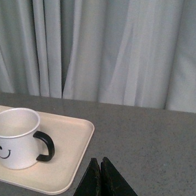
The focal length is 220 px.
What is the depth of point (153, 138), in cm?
50.0
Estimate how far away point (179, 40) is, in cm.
50.1
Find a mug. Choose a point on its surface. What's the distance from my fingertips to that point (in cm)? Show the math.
Where the fingertips would meet: at (99, 164), depth ≈ 10.0 cm
Mug: at (13, 138), depth ≈ 36.4 cm
Forward = object depth − fingertip depth = 36.4 − 10.0 = 26.4 cm
Right of the fingertips ≈ -12.2 cm
Down from the fingertips ≈ 1.8 cm
Total distance = √(forward² + right² + down²) = √(26.4² + (-12.2)² + 1.8²) = 29.1 cm
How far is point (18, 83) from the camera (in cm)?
68.9
